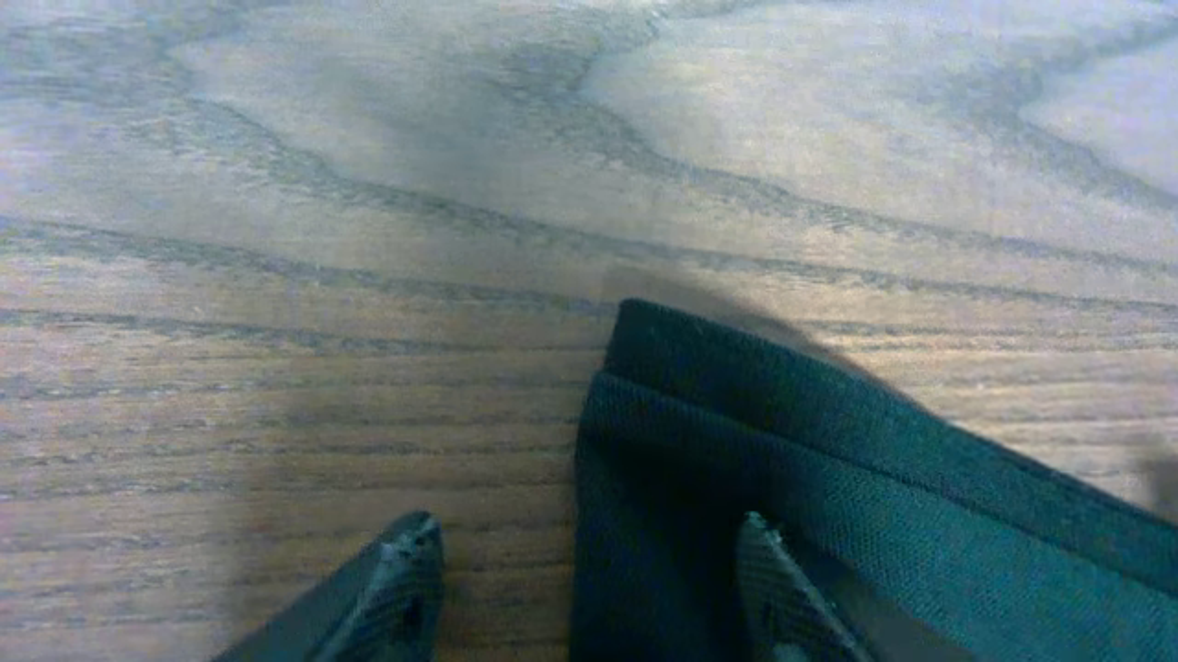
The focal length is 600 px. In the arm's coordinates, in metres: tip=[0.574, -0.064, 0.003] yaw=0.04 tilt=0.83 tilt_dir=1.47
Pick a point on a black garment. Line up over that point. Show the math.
Black garment: pixel (976, 543)
Spot straight below the gripper: (583, 543)
Error right in the picture ≈ 0.070 m
Error up in the picture ≈ 0.001 m
Picture right, in the arm's axes = (cos(yaw), sin(yaw)) = (cos(0.04), sin(0.04)) = (0.999, 0.040)
Picture up, in the arm's axes = (-sin(yaw), cos(yaw)) = (-0.040, 0.999)
Move = error right × picture right + error up × picture up = 0.070 × (0.999, 0.040) + 0.001 × (-0.040, 0.999) = (0.070, 0.004) m
Target = tip + move = (0.574, -0.064) + (0.070, 0.004) = (0.644, -0.060) m
Distance to move = √(0.070² + 0.004²) = 0.070 m
Already lined up (within 0.02 m)? 0.070 ≥ 0.02, so no
